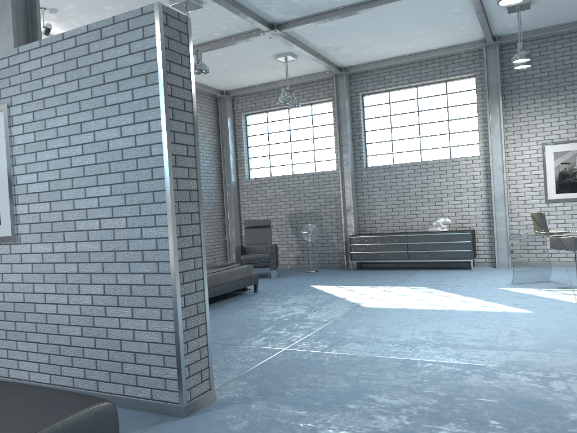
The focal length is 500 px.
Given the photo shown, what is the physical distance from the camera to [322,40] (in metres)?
8.25

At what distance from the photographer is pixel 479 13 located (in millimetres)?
7169

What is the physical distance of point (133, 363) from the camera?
3.19m

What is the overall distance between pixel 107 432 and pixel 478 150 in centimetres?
839

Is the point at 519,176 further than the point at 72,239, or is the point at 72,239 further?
the point at 519,176

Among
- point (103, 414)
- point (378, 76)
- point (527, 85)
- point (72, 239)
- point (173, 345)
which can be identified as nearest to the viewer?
point (103, 414)

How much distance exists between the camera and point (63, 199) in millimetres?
3430

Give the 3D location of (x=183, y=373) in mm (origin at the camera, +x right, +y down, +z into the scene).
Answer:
(-632, 949, 3021)

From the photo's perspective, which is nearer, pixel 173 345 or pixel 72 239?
pixel 173 345

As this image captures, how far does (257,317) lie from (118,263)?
2.85 metres

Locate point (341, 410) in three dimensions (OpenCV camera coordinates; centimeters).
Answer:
(32, 115, 298)

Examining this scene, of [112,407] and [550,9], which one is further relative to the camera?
[550,9]

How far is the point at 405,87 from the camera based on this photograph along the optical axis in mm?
9754

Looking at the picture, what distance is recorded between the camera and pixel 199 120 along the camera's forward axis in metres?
10.7

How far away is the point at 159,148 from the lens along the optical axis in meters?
3.02

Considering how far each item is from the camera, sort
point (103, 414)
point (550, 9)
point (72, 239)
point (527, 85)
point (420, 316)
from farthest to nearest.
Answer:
point (527, 85) → point (550, 9) → point (420, 316) → point (72, 239) → point (103, 414)

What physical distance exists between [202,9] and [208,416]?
5.52 meters

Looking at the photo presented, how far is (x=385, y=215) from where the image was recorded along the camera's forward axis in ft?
32.4

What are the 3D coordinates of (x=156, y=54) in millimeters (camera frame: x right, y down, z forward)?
(-793, -973, 3011)

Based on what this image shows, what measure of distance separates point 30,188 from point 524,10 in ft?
23.3

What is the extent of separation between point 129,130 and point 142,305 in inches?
43.2

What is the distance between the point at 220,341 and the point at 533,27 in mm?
7270

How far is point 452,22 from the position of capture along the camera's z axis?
25.6ft
